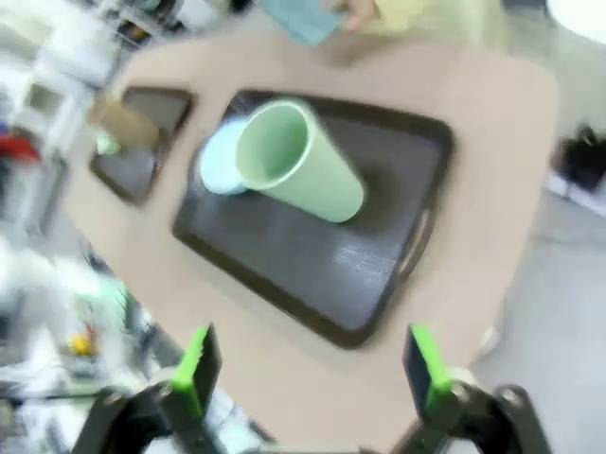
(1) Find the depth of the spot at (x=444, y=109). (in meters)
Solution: The spot at (x=444, y=109) sits about 0.386 m away.
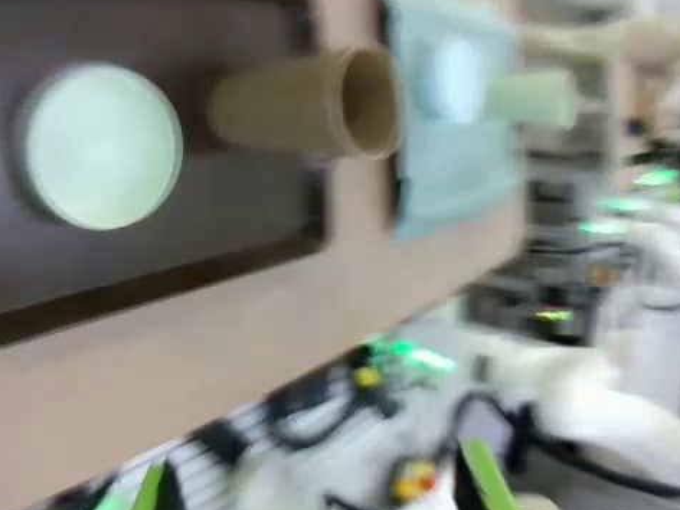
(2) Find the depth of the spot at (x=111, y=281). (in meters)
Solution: The spot at (x=111, y=281) sits about 0.433 m away.
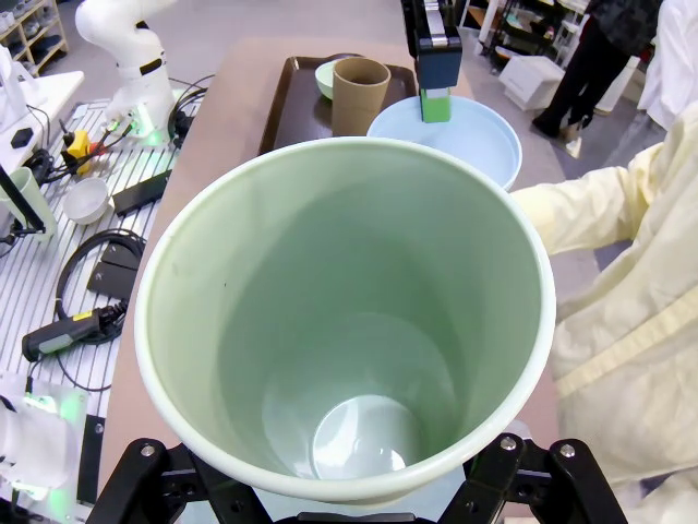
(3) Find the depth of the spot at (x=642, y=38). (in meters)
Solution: The spot at (x=642, y=38) sits about 1.499 m away.
